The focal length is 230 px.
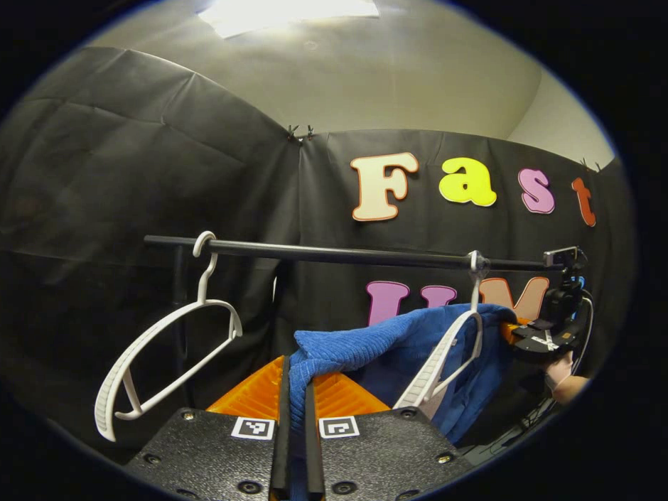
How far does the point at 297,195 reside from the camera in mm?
972

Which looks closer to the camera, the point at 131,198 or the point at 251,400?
the point at 251,400

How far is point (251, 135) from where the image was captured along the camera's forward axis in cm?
70.9

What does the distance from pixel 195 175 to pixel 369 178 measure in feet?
2.116

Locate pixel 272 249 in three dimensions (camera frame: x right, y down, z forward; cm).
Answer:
(-6.3, -0.1, 22.8)

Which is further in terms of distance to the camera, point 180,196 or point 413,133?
point 413,133

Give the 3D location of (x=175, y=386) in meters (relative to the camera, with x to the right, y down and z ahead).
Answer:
(-0.149, 0.155, 0.144)

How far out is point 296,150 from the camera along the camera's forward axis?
40.49 inches

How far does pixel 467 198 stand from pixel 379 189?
348 mm

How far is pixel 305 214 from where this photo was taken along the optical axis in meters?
0.951

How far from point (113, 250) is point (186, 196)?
251 millimetres

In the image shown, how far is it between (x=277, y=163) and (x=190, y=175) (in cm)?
46.3

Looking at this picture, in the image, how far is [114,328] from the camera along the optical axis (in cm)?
25.3

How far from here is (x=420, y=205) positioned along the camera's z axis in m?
0.781

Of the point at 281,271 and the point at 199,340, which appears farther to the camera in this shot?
the point at 281,271

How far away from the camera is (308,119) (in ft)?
3.568

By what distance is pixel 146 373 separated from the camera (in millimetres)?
320

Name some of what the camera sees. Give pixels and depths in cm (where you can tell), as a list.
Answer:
- black rail [339, 254]: 23.7 cm
- white hanger [445, 349]
